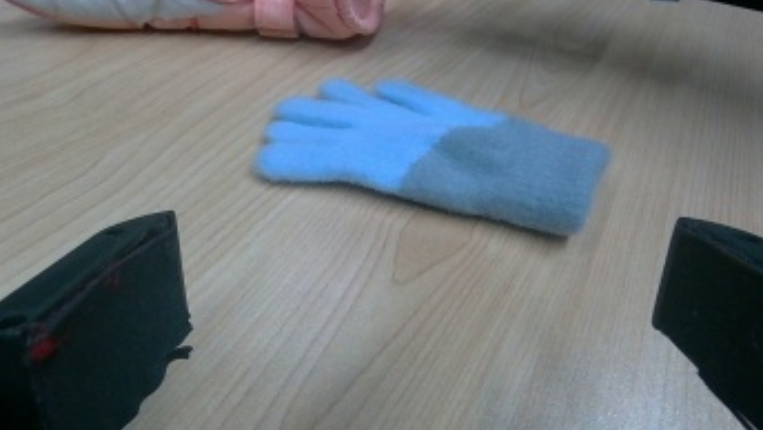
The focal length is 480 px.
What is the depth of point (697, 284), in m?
0.07
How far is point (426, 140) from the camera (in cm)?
19.0
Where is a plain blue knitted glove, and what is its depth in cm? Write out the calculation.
Position in the image: (400, 142)
Edges: (275, 119), (598, 180)
Size in pixels = √((598 − 275)² + (180 − 119)²) = 329 px
Physical size ≈ 13.1 cm
Depth = focal length × physical size / size in pixels = 480 × 13.1 / 329 = 19.1 cm
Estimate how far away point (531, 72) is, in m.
0.27
